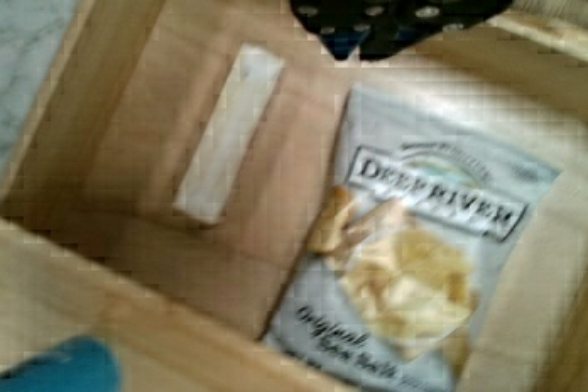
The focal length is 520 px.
Right or left: which way would the Deep River chip bag at column 419, row 240 need to move to be horizontally centred in the frame?
Answer: Left.
Which way must the butter at column 228, row 132 move to reach the Deep River chip bag at column 419, row 240, left or right?
Answer: Right.
In the robot's view, is the butter at column 228, row 132 narrower than 1 centimeter?
Answer: No.
Toward the butter at column 228, row 132 in the image: is the Deep River chip bag at column 419, row 240 moved up or down?
Answer: Up.
